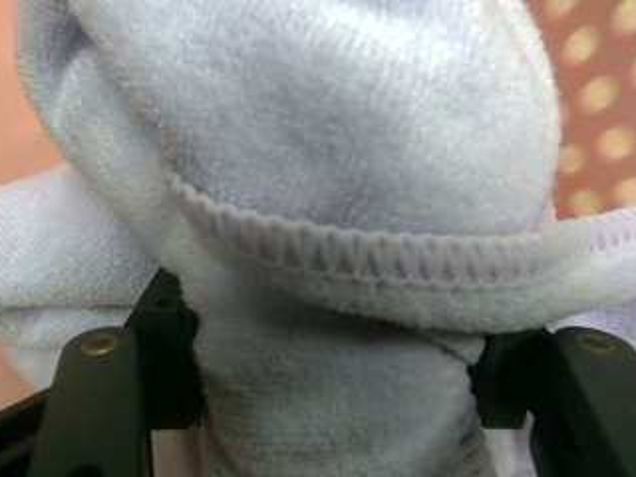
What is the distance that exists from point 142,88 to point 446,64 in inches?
1.73

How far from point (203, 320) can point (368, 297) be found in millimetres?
30

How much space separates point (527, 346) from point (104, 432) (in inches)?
2.64

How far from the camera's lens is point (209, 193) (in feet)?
0.213

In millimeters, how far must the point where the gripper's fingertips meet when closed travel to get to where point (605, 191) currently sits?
90

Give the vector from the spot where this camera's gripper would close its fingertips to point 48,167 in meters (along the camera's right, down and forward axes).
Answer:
(-0.084, -0.030, 0.014)

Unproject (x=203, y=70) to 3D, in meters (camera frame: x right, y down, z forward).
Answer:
(-0.016, -0.024, 0.060)

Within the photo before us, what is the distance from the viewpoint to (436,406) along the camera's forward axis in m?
0.076

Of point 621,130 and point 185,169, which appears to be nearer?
point 185,169

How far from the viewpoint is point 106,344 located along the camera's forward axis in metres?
0.066

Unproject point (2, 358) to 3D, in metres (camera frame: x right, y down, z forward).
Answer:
(-0.093, 0.035, 0.119)

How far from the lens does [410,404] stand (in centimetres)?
7.6

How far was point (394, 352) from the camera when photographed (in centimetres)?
7.5

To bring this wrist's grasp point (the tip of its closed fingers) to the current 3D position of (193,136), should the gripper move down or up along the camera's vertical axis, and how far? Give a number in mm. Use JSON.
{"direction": "up", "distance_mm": 23}

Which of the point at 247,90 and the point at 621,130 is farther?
the point at 621,130

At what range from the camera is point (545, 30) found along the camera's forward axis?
13.8 centimetres

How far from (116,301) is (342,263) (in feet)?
0.180

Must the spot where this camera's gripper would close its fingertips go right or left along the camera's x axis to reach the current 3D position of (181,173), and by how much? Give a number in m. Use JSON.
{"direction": "left", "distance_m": 0.021}

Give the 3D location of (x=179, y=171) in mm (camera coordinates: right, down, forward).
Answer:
(-21, -10, 65)

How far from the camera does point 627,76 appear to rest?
12.3 cm

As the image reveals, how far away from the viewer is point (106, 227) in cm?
8.7

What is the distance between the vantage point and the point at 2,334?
0.287 feet

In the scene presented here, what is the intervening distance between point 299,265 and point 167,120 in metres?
0.029
